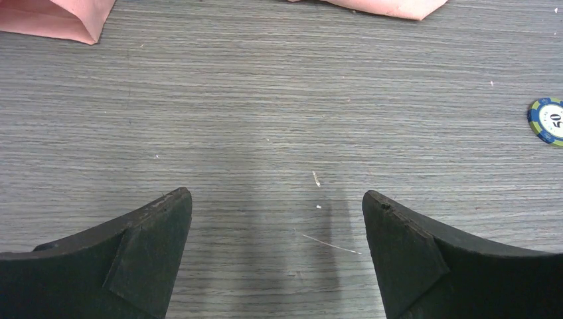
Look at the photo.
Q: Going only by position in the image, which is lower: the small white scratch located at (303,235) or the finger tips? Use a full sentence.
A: In the image, the small white scratch located at (303,235) appears lower than the finger tips.
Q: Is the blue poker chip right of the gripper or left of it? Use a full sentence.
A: To line up with the blue poker chip, the gripper must shift right.
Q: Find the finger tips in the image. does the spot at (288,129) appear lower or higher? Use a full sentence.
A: In the image, the spot at (288,129) appears higher than the finger tips.
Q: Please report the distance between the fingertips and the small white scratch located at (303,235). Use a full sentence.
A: The separation between the fingertips and the small white scratch located at (303,235) measures 0.038m.
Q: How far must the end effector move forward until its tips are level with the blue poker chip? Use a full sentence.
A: Along the gripper's pointing direction, the blue poker chip lies ahead of the fingertips by 0.085m.
